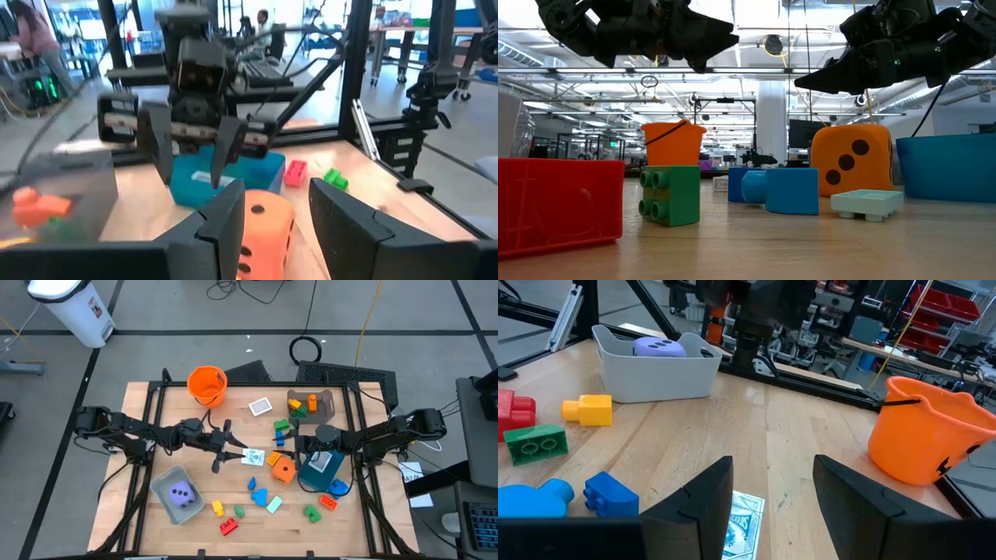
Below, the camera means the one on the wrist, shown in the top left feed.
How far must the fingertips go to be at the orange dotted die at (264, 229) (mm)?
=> 174 millimetres.
